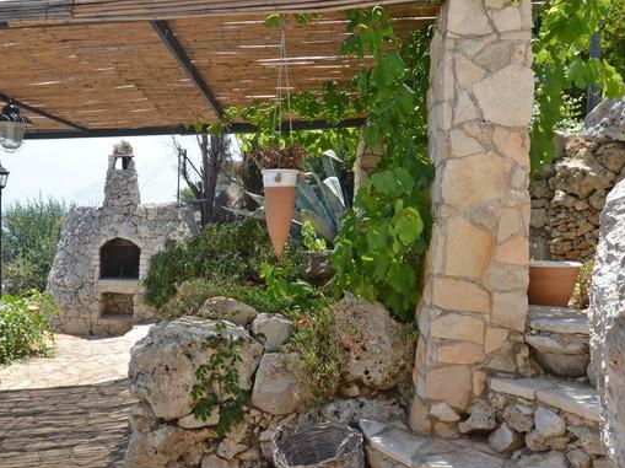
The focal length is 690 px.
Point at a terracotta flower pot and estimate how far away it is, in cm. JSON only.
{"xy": [279, 204], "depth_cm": 355.6}
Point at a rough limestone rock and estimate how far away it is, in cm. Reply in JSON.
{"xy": [182, 361], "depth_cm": 391.4}
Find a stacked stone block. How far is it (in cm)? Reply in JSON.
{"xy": [475, 205], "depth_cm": 329.9}
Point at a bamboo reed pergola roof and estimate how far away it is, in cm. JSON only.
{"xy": [122, 54], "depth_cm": 384.0}
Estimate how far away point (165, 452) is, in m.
3.897
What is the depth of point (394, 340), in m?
3.581
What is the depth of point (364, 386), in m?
3.653
